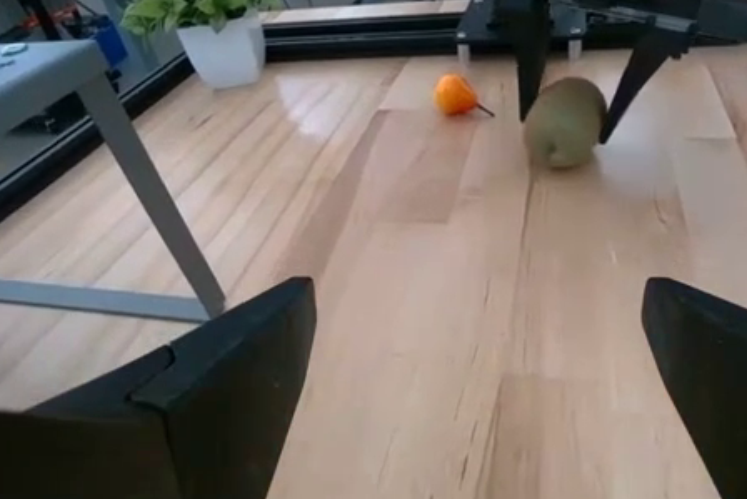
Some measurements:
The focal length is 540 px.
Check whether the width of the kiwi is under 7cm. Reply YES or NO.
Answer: YES
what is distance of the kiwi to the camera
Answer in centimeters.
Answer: roughly 35.3cm
